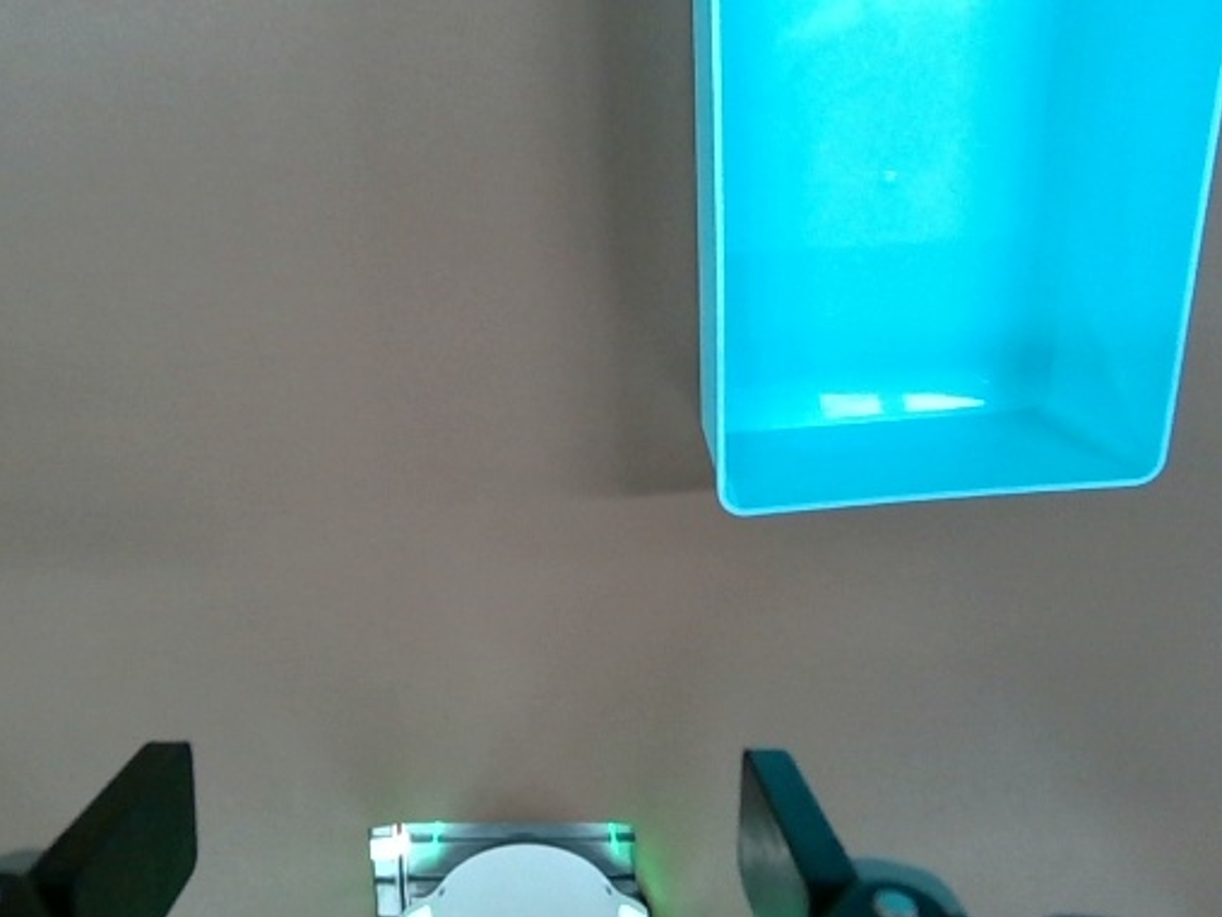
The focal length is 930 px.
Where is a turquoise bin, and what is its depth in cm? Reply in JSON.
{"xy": [968, 44], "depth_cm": 51.9}
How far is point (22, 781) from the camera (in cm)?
66.7
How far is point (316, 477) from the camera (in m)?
0.594
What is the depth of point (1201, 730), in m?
0.670
